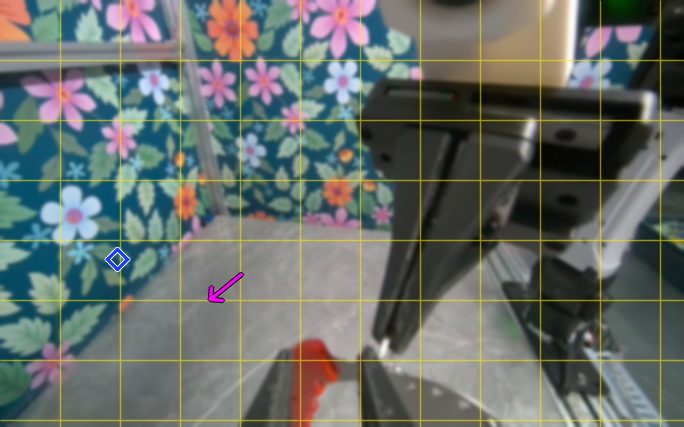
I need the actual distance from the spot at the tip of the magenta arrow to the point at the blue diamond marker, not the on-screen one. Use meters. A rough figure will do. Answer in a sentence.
My estimate is 0.19 metres.
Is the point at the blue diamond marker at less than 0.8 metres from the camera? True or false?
True.
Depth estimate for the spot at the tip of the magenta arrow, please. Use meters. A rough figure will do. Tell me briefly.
Maybe 0.50 metres.
